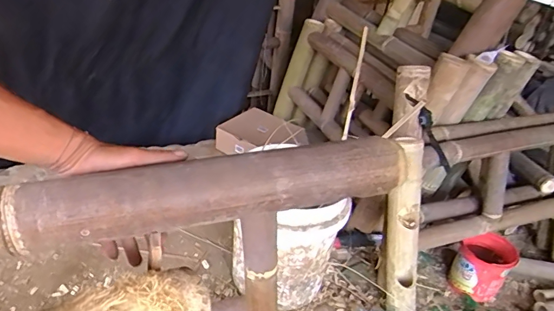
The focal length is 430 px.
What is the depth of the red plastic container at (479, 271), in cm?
123.1
